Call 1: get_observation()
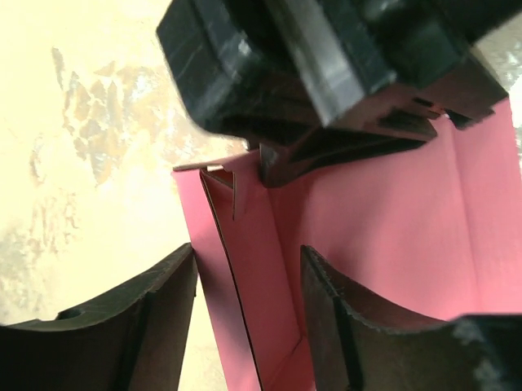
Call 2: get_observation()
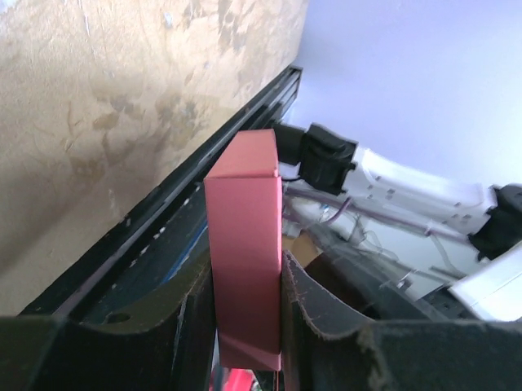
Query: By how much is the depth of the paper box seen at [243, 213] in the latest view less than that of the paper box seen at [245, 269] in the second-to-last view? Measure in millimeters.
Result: 51 mm
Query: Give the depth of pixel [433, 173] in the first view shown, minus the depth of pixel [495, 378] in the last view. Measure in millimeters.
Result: 127 mm
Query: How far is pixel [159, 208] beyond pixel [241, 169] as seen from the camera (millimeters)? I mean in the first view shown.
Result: 102 mm
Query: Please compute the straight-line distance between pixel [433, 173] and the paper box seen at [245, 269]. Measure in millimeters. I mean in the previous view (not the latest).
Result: 105 mm
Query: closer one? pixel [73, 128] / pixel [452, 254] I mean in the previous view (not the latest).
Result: Pixel [452, 254]
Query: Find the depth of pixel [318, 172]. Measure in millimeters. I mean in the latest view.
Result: 481 mm
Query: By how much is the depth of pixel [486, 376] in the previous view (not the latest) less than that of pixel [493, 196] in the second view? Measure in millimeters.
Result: 390 mm
